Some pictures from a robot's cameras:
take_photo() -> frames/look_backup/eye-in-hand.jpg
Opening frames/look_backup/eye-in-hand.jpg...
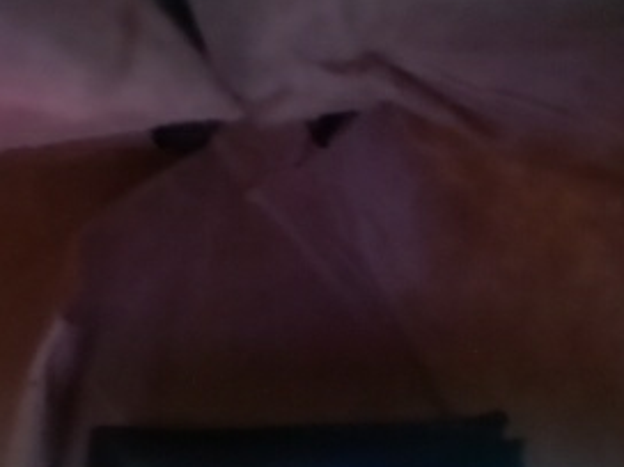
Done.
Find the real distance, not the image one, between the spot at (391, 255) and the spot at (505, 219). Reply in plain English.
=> The vector from the spot at (391, 255) to the spot at (505, 219) has a length of 1.5 cm.
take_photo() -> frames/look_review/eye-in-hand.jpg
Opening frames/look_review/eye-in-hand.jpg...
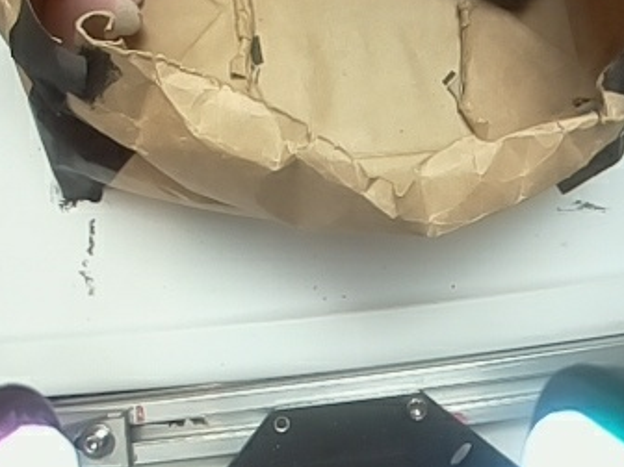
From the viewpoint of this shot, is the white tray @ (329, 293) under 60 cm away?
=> Yes.
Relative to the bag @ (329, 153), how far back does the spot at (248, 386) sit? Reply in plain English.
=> Subtracting the depth of the bag @ (329, 153) from that of the spot at (248, 386) gives 11.7 cm.
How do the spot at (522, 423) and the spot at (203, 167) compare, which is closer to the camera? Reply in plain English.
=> Between the spot at (522, 423) and the spot at (203, 167), the one that comes first in depth is the spot at (203, 167).
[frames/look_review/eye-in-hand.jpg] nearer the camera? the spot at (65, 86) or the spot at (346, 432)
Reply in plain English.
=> Weighing the spot at (65, 86) against the spot at (346, 432) for camera distance, the nearer is the spot at (65, 86).
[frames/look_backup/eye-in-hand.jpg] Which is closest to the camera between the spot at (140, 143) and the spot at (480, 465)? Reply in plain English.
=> Looking at the spot at (140, 143) and the spot at (480, 465), what sits nearer the lens is the spot at (480, 465).
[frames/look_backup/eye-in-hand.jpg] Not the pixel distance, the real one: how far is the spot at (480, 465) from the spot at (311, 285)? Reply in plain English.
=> The real-world distance between the spot at (480, 465) and the spot at (311, 285) is approximately 3.6 cm.
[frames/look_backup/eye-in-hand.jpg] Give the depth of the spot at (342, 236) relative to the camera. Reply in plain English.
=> The spot at (342, 236) sits 10.7 cm from the camera.
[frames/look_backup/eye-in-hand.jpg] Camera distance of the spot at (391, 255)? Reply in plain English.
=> The depth of the spot at (391, 255) is 10.5 cm.
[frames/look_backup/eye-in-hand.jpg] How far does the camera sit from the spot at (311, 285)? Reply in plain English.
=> By my estimate, the spot at (311, 285) is 10.7 cm from the camera.
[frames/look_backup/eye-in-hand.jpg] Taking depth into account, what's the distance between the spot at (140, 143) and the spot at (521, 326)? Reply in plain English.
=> The segment joining the spot at (140, 143) and the spot at (521, 326) has a length of 5.9 cm.
